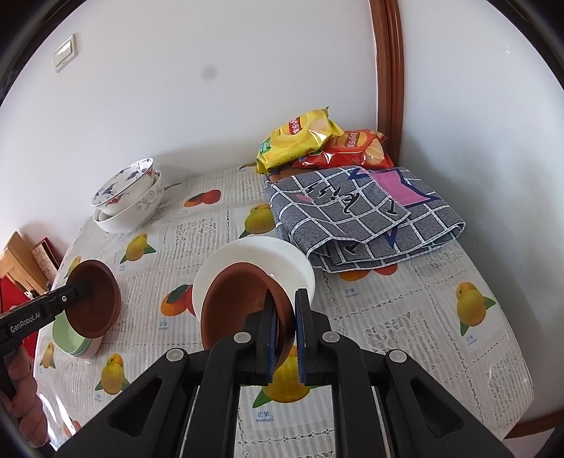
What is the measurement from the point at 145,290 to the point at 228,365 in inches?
11.75

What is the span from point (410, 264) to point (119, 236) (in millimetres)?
566

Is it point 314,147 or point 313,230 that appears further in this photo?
point 314,147

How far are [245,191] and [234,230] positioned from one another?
11.6 centimetres

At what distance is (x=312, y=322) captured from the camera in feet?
0.29

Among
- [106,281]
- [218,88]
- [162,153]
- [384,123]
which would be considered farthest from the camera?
[384,123]

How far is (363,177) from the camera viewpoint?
1.063ft

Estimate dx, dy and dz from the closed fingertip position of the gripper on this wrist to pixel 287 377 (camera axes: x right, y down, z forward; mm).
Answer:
(-1, 102, 59)

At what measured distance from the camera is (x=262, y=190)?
42.0 centimetres

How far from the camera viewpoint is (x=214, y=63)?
1.136ft

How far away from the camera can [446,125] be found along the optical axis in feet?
1.07

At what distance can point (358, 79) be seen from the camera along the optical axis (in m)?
0.43

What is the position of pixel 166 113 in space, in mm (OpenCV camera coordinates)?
(-285, -301, 396)

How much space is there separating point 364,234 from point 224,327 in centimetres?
21.2

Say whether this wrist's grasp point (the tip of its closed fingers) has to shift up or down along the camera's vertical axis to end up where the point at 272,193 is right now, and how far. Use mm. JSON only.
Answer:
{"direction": "up", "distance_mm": 107}

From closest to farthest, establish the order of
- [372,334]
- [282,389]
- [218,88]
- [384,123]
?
[282,389] < [372,334] < [218,88] < [384,123]

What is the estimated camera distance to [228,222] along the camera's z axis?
36.1 centimetres

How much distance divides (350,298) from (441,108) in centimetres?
44.7

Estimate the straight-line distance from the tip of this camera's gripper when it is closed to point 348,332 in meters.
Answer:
0.12

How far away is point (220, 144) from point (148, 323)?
1.410 ft

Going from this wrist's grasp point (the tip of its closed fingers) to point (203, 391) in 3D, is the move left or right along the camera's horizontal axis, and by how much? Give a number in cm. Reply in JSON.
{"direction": "left", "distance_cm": 2.6}

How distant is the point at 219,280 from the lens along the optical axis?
0.406ft

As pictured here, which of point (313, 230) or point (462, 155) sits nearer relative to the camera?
point (313, 230)

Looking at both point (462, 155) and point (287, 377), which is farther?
point (462, 155)

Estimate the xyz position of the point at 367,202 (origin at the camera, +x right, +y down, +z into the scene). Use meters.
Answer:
(0.123, -0.058, 0.311)

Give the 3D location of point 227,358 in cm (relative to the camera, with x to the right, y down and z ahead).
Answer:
(-2.1, 4.1, 6.6)

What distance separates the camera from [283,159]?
1.329ft
